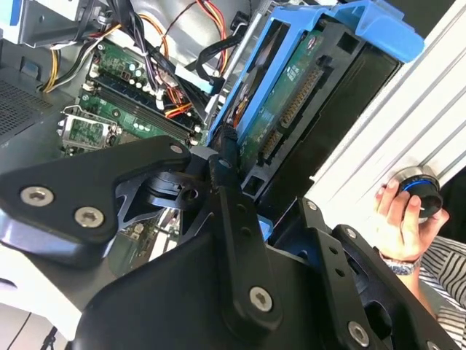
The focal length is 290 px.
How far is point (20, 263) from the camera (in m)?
0.061
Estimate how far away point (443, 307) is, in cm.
66.9
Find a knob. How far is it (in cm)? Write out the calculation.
Pixel: (418, 180)
Edges: (406, 168), (436, 211)
Size in pixels = √((436 − 406)² + (211 − 168)²) = 52 px
Real size ≈ 7.2 cm
Distance from the camera = focal length × real size ÷ size in pixels = 290 × 7.2 ÷ 52 = 40.2 cm
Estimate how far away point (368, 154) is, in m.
0.432
